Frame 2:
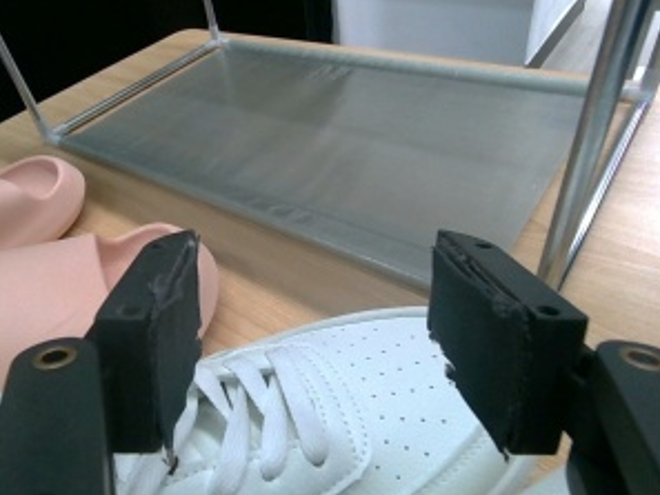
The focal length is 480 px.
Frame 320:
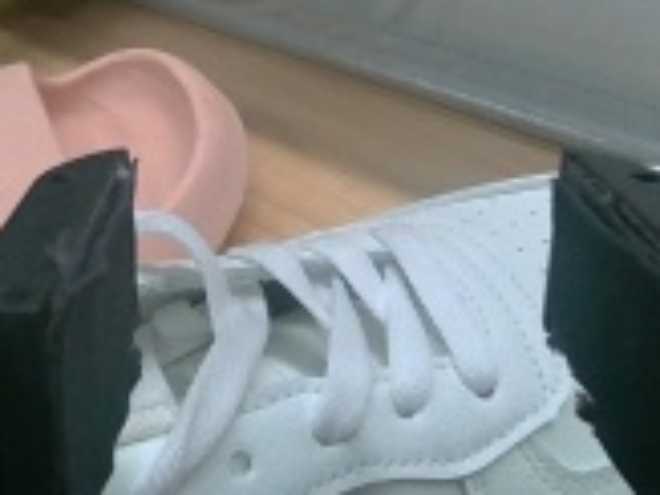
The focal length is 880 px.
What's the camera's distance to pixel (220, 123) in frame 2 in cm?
45.2 centimetres.

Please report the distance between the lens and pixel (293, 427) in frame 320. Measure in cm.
14.4 centimetres.

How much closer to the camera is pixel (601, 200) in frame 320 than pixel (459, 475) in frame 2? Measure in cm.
6.1 centimetres.

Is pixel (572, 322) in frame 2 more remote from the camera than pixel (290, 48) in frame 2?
No.

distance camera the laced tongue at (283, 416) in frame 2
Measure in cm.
15.3 centimetres.

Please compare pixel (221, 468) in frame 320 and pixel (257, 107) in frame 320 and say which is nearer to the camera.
Pixel (221, 468) in frame 320.

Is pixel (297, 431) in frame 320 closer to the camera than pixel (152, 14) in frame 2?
Yes.

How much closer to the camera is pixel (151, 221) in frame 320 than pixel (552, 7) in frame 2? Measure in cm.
156.8 centimetres.

